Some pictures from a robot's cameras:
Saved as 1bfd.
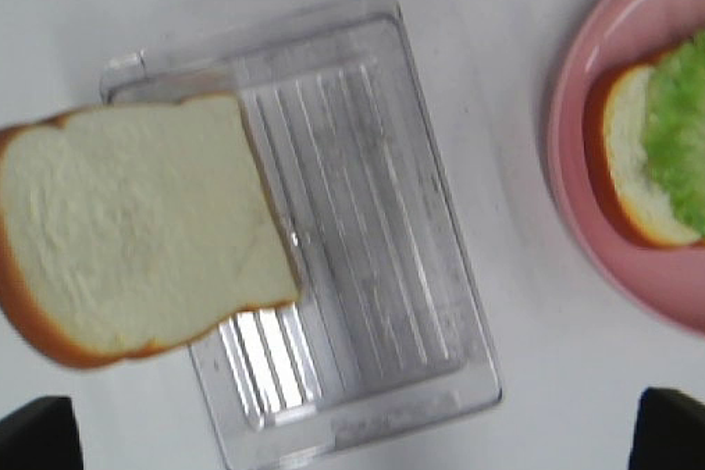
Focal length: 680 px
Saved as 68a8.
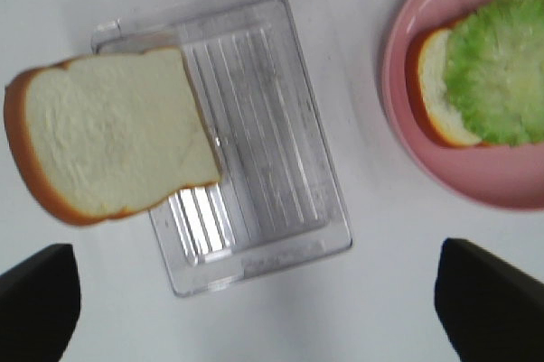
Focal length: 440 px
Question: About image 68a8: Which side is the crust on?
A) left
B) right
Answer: A) left

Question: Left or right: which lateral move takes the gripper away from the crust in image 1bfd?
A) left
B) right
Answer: B) right

